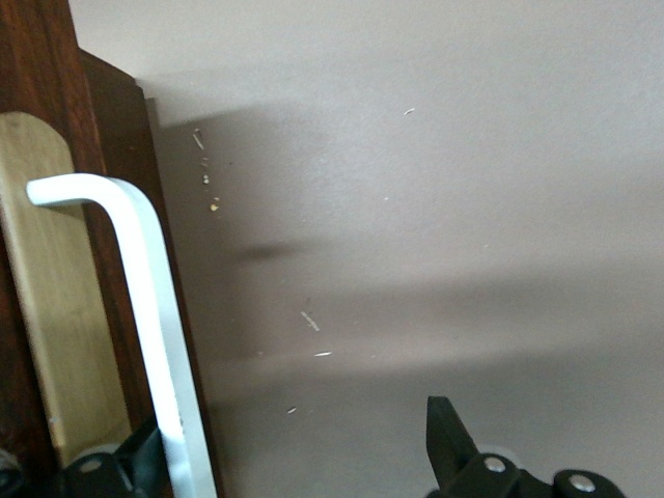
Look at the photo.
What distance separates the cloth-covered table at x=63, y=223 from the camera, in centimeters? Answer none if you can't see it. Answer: none
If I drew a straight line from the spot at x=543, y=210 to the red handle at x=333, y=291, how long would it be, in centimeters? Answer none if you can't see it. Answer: none
